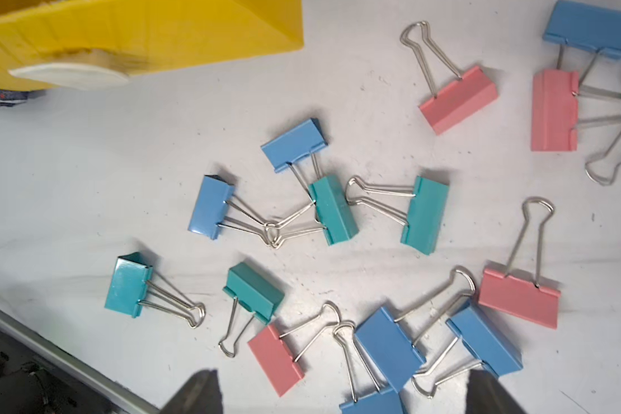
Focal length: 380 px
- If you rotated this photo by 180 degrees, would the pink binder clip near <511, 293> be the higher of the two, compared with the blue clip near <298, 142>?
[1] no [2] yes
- 2
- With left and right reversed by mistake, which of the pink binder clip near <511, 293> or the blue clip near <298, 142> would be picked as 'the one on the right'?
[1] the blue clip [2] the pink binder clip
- 1
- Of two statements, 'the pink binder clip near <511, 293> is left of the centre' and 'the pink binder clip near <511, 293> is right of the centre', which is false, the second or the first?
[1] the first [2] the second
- 1
